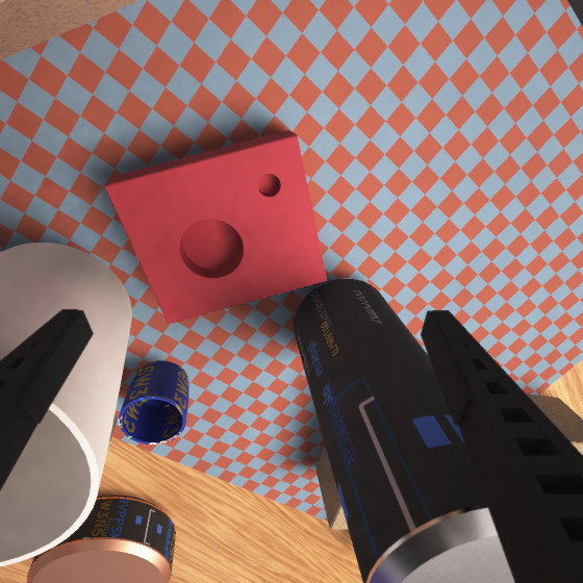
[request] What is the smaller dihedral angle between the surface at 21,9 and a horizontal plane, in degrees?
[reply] 90
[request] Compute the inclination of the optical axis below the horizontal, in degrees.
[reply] 62
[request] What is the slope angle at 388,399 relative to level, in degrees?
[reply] 90
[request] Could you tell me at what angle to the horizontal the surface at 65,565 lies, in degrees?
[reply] 0
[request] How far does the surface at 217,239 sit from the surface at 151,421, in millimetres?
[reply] 111
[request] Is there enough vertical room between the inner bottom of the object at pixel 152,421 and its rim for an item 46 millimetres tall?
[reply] No.
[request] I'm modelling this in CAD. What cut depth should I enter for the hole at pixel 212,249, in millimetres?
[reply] 10
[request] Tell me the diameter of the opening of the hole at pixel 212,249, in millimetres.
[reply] 27
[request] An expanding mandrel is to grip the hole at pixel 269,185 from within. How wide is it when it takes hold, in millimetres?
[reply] 9
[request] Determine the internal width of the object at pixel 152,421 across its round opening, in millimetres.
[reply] 29
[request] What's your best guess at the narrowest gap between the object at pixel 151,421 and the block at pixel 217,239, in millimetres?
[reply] 38
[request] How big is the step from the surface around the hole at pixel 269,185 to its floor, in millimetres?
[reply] 5
